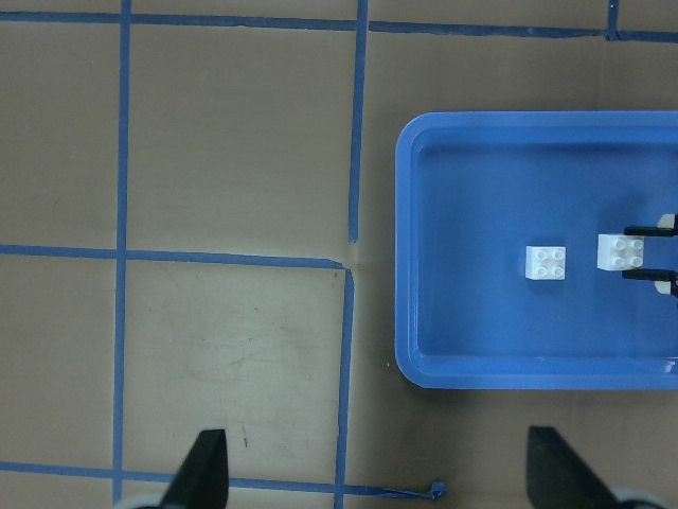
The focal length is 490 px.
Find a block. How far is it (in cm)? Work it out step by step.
Location: (545, 260)
Endpoints: (525, 262), (565, 262)
Size in the image = 565 - 525 = 40 px
Physical size ~ 3.7 cm
Depth = focal length * physical size / size in the image = 490 * 3.7 / 40 = 45.3 cm
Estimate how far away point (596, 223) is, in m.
0.49
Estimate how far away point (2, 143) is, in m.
0.51
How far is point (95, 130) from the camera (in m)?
0.51
